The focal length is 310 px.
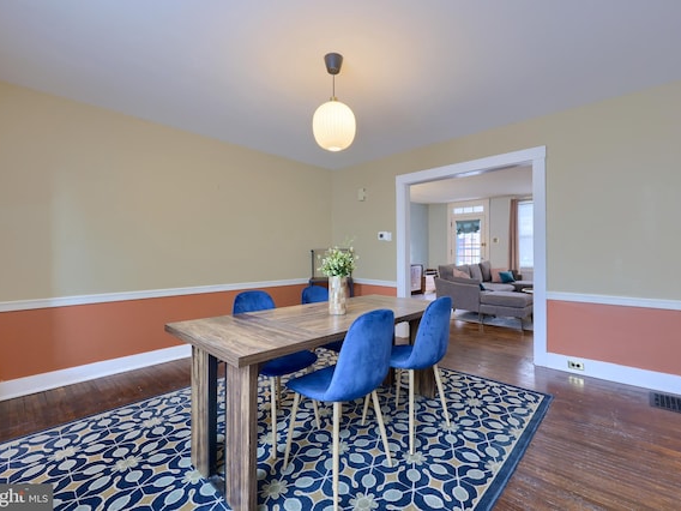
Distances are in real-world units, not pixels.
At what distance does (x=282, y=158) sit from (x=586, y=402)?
14.3ft

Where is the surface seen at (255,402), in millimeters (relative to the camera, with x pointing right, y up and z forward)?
(-386, -677, 1468)

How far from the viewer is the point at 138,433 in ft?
7.21

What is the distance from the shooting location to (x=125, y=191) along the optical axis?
3.30 meters

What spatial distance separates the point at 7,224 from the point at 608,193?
17.2 ft

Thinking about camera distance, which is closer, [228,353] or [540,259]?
[228,353]

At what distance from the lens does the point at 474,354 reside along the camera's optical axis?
3.65m

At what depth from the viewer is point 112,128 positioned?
10.6ft

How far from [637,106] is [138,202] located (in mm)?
4802

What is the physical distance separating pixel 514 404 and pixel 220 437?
222cm

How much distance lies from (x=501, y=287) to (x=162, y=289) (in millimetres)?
5766

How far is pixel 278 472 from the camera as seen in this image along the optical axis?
1.78 m

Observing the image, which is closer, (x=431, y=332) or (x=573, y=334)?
(x=431, y=332)

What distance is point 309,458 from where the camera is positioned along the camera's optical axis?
1885 millimetres

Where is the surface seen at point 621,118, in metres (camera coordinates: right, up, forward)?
(2.52, 1.23, 2.70)

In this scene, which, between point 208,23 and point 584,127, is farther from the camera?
point 584,127

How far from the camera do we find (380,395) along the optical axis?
8.86 feet

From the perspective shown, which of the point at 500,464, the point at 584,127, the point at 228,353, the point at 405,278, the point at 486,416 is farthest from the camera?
the point at 405,278

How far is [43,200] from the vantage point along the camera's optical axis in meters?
2.90

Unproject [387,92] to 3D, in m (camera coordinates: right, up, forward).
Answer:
(0.42, 1.43, 2.76)

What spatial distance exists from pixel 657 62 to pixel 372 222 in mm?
3214

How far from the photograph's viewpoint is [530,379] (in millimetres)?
2902

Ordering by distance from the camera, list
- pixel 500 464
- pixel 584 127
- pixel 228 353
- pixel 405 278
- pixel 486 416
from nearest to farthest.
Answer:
pixel 228 353, pixel 500 464, pixel 486 416, pixel 584 127, pixel 405 278
